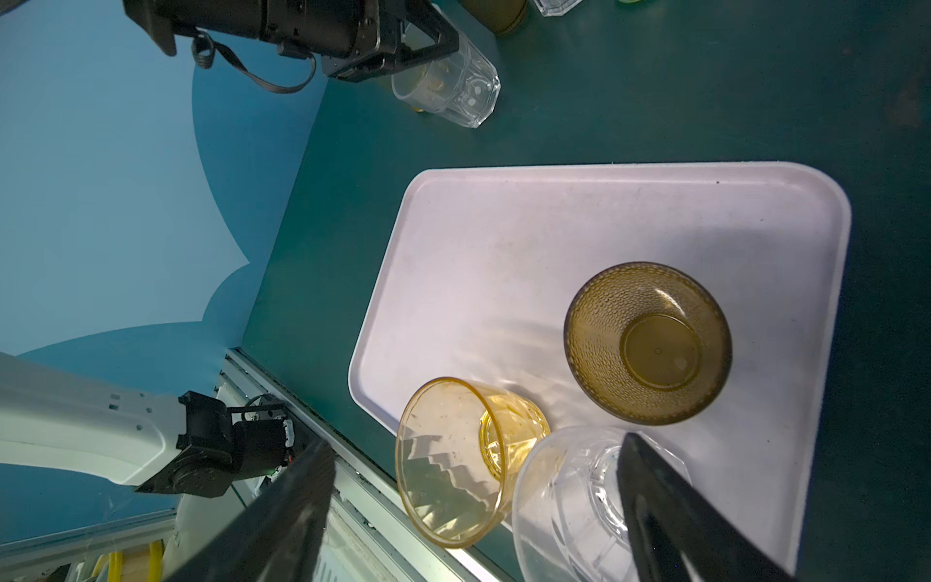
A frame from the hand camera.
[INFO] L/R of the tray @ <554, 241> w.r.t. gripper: right
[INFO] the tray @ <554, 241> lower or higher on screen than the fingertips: higher
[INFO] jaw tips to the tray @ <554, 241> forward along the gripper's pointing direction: 20.7 cm
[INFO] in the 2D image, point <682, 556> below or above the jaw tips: below
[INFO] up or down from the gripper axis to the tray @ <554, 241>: down
